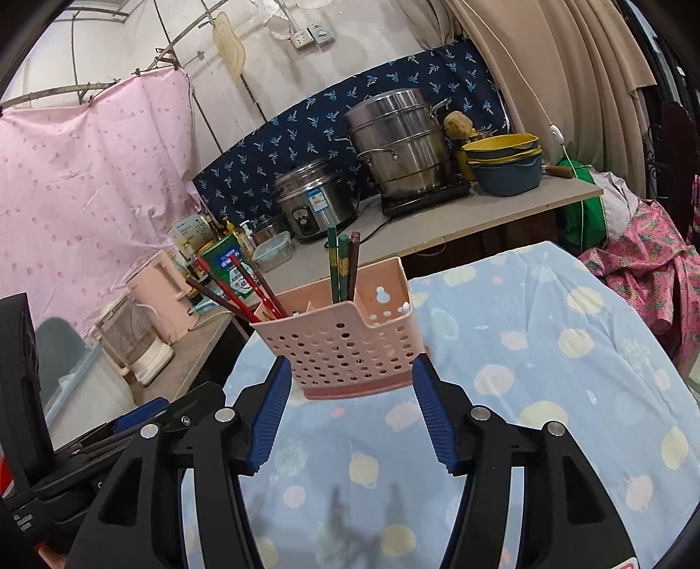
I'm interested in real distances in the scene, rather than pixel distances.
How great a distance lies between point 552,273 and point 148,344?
0.94 m

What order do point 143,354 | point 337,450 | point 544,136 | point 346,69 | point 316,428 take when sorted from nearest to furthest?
point 337,450
point 316,428
point 143,354
point 544,136
point 346,69

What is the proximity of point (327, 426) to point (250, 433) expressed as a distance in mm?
266

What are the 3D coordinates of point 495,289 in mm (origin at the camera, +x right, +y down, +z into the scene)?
(230, -7, 390)

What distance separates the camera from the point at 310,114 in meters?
0.92

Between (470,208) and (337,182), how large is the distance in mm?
460

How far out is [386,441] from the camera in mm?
261

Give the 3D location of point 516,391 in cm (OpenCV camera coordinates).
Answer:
(17.7, 10.5, 24.0)

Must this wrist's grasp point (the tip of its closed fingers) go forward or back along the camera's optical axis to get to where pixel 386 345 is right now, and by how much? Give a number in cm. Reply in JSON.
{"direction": "forward", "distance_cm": 16.7}

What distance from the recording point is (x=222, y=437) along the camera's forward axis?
0.06 meters

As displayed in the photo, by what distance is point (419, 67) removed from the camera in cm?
77.2

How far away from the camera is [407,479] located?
21.6cm

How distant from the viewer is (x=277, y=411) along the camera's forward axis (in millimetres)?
92

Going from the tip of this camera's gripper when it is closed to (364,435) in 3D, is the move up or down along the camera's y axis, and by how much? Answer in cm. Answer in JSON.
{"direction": "down", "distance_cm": 12.3}

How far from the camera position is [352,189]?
1.13 m

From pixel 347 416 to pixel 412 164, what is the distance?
65.9cm

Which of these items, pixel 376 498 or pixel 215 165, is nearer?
pixel 376 498

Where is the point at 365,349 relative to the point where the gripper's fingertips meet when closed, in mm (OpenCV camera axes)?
(14, 25, 168)

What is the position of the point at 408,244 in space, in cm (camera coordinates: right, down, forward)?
(13.0, -11.6, 61.0)

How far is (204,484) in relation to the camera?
0.150ft

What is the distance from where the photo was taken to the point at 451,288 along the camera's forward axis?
1.444 feet

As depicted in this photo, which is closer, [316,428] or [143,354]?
[316,428]

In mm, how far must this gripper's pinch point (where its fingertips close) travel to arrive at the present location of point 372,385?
217

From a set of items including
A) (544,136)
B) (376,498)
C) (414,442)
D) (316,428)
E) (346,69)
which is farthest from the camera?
(346,69)

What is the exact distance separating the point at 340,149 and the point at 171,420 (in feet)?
3.67

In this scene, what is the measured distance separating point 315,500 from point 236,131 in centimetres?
141.1
